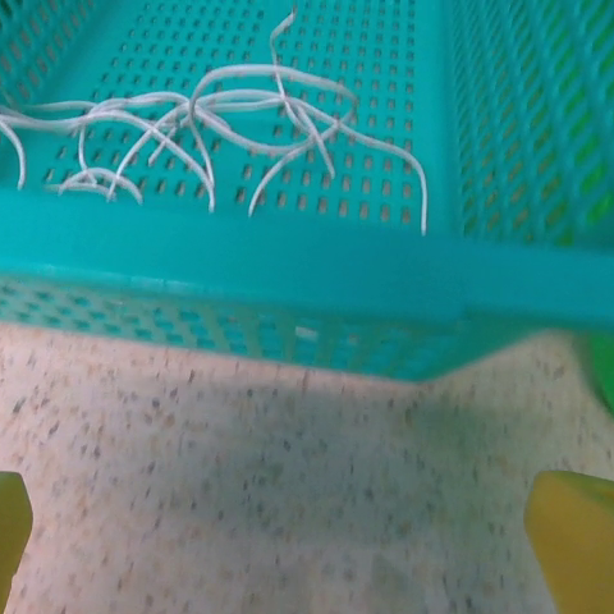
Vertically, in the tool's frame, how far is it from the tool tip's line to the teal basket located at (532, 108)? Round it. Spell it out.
up six centimetres

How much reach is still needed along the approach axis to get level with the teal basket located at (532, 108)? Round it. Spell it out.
eleven centimetres

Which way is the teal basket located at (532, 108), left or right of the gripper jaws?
right

